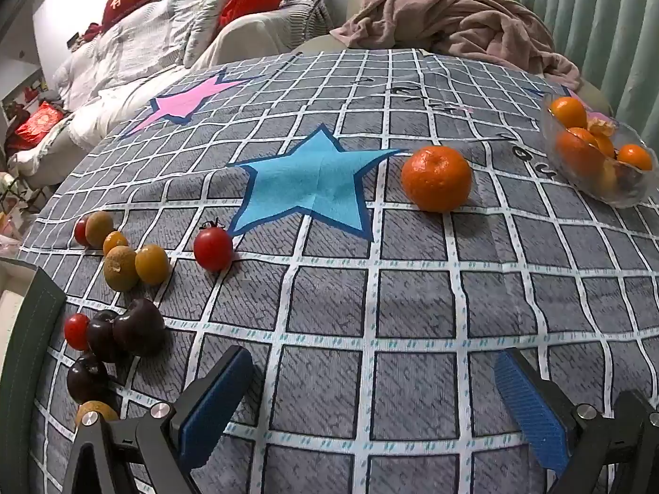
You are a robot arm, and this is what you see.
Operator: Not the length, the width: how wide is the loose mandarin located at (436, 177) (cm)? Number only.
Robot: 3.9
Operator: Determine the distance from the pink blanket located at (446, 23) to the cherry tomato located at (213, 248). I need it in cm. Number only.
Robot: 86.6
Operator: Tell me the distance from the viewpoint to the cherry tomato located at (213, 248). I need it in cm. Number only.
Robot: 13.0
